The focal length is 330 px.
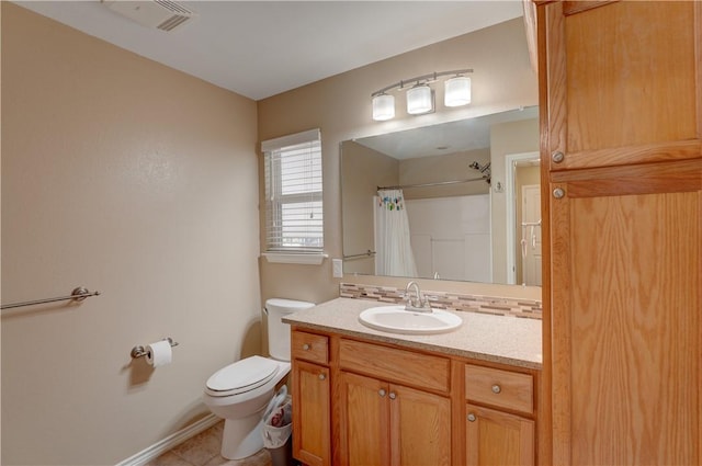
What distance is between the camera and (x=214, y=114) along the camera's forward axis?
92.3 inches

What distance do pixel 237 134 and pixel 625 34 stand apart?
7.46 feet

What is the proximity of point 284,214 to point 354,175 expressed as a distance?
0.70 m

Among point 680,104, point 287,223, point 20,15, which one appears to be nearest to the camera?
point 680,104

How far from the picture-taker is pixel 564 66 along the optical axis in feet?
3.30

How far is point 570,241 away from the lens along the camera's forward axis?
102 centimetres

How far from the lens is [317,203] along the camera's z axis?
2.37 metres

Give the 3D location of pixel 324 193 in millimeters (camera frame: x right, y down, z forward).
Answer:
(-188, -277, 2312)

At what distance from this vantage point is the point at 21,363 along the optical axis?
150cm

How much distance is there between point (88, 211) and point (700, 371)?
2505 mm

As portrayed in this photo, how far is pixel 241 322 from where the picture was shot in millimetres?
2512

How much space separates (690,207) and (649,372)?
1.53 feet

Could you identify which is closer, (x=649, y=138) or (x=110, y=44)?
(x=649, y=138)

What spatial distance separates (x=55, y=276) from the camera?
1.62 meters

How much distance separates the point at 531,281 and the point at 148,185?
7.21 feet

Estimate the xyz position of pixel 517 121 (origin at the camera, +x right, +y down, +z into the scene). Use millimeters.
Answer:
(844, -568, 1676)

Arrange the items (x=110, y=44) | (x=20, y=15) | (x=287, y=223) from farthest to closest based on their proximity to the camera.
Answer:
1. (x=287, y=223)
2. (x=110, y=44)
3. (x=20, y=15)

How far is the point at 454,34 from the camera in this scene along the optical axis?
1.80 metres

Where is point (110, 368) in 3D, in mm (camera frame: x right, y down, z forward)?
(-1311, 740, 1796)

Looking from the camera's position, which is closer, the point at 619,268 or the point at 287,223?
the point at 619,268

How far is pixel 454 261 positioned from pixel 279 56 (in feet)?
5.24

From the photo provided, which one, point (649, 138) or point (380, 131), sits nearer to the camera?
point (649, 138)

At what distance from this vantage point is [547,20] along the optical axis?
102 centimetres
